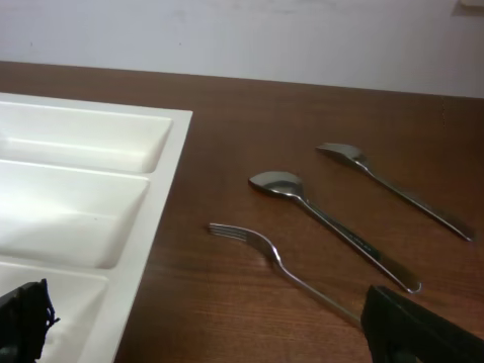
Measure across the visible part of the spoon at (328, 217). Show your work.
Actual size ≈ 17.6 cm
Endpoints: (262, 173), (417, 278)
Size in pixels = √((417 − 262)² + (278 − 173)²) = 187 px
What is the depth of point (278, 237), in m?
0.310
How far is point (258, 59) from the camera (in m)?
0.567
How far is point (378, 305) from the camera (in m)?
0.087
